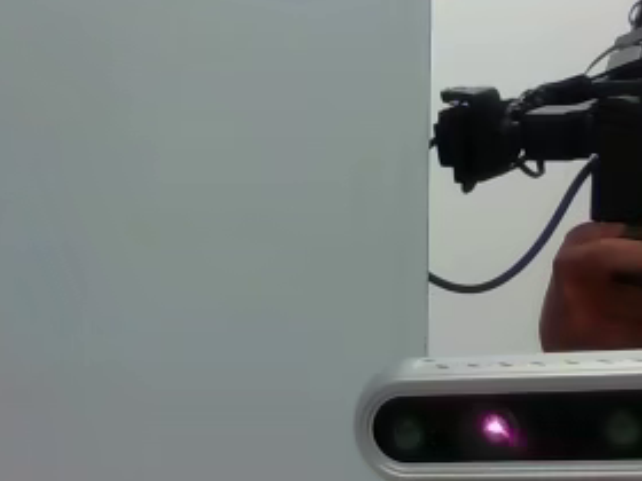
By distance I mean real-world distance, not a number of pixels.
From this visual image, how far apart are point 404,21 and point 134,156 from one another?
185 millimetres

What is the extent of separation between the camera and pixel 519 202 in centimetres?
250.6

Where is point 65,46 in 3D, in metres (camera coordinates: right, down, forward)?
(-0.158, -0.120, 0.852)

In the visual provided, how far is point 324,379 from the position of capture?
816 millimetres

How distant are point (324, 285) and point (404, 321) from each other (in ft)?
0.164

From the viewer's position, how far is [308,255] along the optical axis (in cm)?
83.0

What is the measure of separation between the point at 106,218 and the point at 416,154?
0.189 m

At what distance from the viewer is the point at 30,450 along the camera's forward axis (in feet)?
2.630

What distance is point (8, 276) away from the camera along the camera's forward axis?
822mm

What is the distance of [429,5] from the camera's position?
856mm

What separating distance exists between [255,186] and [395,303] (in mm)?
107

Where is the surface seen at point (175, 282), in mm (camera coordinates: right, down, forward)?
(-85, 26, 824)

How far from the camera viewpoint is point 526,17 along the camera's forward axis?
2.851 metres

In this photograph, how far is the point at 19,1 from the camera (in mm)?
857

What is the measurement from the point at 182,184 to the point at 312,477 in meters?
0.186

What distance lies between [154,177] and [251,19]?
117 millimetres

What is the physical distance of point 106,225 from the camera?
82.9cm

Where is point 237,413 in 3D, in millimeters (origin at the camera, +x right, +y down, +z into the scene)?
(-48, 99, 809)
